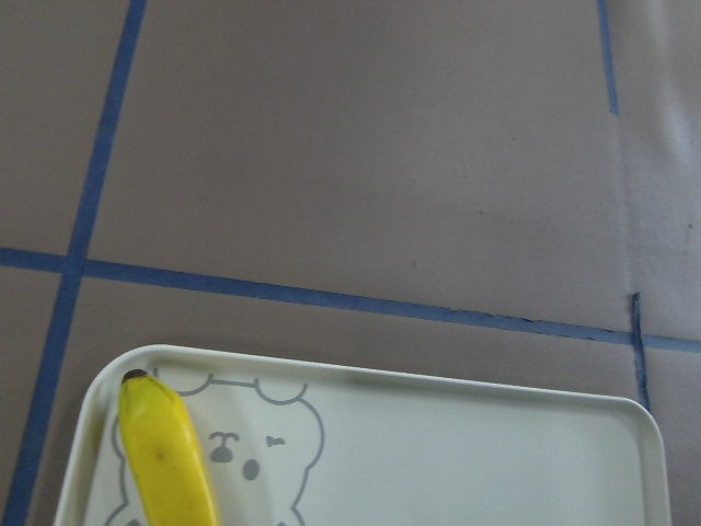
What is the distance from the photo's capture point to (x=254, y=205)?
32.3 cm

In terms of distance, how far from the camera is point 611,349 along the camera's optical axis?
0.387 metres

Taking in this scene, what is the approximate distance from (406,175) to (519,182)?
9.9cm

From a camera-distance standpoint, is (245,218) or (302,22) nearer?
(245,218)

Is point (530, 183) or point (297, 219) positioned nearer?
point (297, 219)

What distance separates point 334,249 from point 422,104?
0.142 meters

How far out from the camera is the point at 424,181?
0.371 meters

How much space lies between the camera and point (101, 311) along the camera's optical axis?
0.276m

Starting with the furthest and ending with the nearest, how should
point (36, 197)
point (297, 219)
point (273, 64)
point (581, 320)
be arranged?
point (581, 320), point (273, 64), point (297, 219), point (36, 197)

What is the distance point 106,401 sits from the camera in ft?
0.860

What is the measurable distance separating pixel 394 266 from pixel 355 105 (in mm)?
122

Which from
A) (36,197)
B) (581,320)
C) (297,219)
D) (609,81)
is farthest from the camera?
(609,81)

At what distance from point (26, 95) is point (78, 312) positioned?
13.2 cm

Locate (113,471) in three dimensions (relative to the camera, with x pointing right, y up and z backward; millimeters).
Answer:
(-120, -104, -256)

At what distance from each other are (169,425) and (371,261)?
0.161 m

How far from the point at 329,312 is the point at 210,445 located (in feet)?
0.334

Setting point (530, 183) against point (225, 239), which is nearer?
point (225, 239)

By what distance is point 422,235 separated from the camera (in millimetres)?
358

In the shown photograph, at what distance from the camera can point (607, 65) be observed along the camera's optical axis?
0.476m

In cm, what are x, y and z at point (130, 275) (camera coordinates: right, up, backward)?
(-12.4, -0.6, -28.7)

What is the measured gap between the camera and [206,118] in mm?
327

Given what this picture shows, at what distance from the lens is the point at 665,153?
18.50 inches

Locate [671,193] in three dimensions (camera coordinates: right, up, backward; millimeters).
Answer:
(290, 65, -459)
